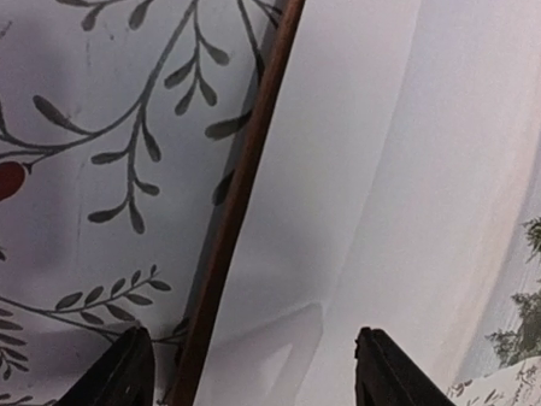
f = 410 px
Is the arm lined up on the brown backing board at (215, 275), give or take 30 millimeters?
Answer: Yes.
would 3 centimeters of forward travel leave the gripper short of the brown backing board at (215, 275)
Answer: No.
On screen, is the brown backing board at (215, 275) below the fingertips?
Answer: No.
